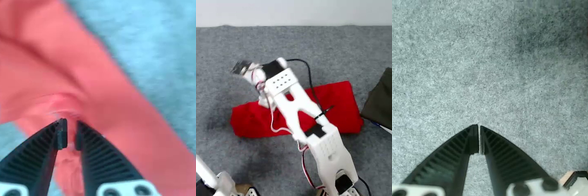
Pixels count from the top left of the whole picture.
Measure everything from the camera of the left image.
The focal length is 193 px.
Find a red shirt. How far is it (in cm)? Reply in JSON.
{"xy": [68, 67], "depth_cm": 15.9}
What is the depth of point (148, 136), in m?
0.193
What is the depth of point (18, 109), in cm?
16.9
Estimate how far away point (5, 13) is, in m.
0.142
